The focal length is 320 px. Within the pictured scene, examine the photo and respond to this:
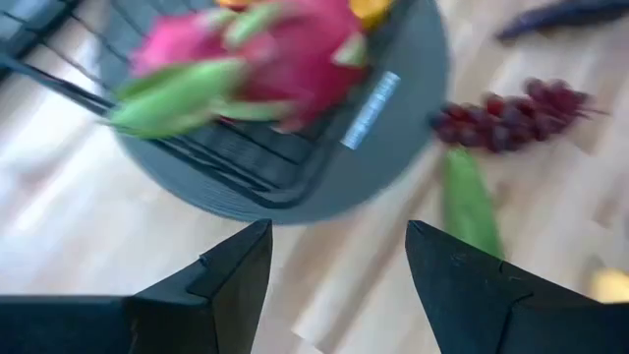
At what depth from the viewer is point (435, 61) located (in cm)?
34.6

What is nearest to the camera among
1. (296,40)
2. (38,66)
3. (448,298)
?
(448,298)

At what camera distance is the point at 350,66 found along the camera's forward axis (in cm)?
20.5

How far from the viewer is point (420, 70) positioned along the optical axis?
342mm

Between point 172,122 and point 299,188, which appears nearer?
point 172,122

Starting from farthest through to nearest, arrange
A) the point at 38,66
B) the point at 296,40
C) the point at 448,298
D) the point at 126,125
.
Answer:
the point at 38,66 → the point at 296,40 → the point at 126,125 → the point at 448,298

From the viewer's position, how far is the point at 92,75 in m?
0.314

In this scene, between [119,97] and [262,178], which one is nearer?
[119,97]

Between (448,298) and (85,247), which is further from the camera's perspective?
(85,247)

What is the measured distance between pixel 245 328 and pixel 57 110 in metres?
0.345

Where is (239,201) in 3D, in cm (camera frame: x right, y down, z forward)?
(-7.4, 2.0, 30.3)

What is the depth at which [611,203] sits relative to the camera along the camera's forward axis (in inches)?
13.08

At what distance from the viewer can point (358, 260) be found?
303mm

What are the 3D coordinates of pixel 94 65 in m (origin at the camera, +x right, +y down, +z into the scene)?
(-0.224, -0.116, 0.317)

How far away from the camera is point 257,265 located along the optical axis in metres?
0.086

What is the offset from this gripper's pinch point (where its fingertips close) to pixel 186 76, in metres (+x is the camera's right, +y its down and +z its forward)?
(-0.083, -0.077, 0.068)

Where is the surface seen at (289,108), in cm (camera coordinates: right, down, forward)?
(-1.8, -4.7, 20.8)

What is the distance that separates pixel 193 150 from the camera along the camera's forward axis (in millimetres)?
312

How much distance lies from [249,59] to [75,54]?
0.250 metres

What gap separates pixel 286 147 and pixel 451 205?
0.167 metres

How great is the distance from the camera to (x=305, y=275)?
296 millimetres

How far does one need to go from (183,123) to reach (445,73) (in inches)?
11.12

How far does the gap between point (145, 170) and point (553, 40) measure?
1.531ft

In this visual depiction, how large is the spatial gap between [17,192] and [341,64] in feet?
1.041

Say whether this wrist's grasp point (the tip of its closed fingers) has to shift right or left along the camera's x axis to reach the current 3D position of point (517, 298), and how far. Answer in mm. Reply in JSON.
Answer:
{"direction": "right", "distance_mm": 28}

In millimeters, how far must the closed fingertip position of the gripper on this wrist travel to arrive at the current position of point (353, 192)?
205

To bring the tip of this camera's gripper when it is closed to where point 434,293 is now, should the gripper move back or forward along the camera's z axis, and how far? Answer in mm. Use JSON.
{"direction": "back", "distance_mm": 22}
